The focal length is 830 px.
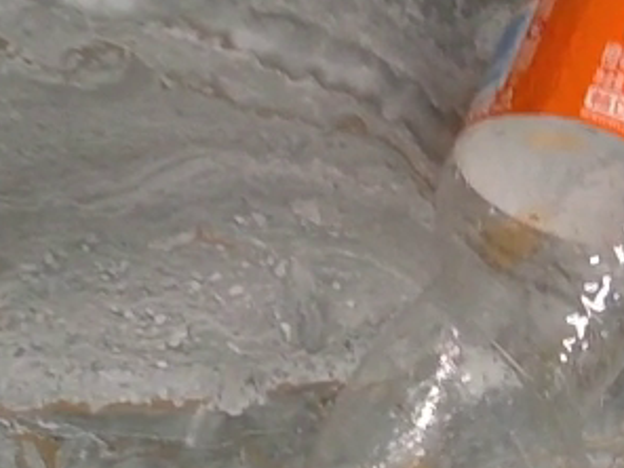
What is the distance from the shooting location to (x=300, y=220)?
0.871ft

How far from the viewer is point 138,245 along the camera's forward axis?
25.4cm

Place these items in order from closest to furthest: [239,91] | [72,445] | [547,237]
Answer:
[547,237], [72,445], [239,91]

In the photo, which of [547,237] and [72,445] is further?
[72,445]

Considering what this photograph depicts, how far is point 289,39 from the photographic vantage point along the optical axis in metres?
0.28

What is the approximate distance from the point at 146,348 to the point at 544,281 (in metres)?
0.12

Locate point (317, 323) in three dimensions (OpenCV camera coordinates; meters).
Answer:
(0.001, 0.027, 0.258)

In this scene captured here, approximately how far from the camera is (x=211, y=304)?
0.25m

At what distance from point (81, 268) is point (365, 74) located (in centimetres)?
11.5

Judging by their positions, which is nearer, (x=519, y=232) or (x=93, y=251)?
(x=519, y=232)

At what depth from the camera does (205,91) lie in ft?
0.89

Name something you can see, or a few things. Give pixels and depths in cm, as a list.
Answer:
- orange-labelled bottle (597, 91): 21.8 cm

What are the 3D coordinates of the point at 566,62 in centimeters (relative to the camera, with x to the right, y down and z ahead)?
(6.9, -4.7, 22.5)

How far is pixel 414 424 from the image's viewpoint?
225 millimetres

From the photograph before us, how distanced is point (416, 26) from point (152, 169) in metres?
0.11

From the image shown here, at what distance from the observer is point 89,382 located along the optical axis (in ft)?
0.79

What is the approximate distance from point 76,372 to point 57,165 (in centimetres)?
6.4

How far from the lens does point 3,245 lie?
24.6cm
